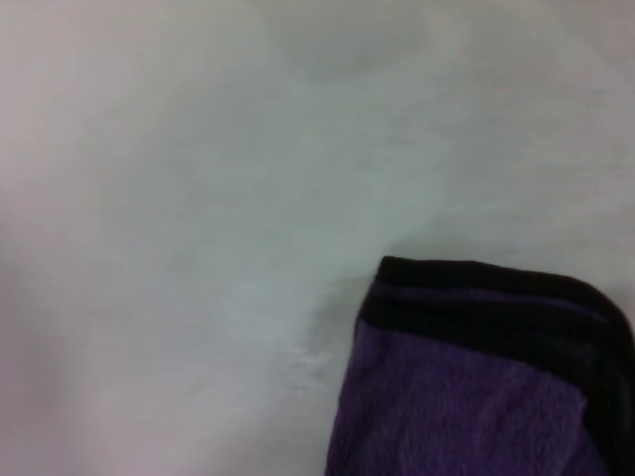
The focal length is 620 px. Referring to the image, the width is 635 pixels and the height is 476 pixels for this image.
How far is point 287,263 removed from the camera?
0.206m

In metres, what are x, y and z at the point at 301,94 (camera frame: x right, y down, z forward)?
(-0.006, -0.050, 0.218)

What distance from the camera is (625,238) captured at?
0.196 m

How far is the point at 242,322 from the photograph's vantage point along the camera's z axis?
20.2 cm

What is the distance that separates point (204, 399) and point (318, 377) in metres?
0.037

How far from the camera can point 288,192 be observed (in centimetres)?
21.1

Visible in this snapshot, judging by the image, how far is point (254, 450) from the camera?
19.3 centimetres

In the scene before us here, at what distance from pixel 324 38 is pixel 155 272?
10.1 centimetres

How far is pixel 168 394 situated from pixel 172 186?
70 mm

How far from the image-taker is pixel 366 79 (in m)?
0.216

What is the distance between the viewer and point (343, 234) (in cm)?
20.6

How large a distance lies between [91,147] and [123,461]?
0.349ft

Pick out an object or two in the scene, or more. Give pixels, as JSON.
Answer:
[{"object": "rag", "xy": [481, 401]}]

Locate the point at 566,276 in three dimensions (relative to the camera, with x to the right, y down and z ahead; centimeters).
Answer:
(7.7, 1.2, 19.3)

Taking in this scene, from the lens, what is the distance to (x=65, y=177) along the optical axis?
0.219 meters
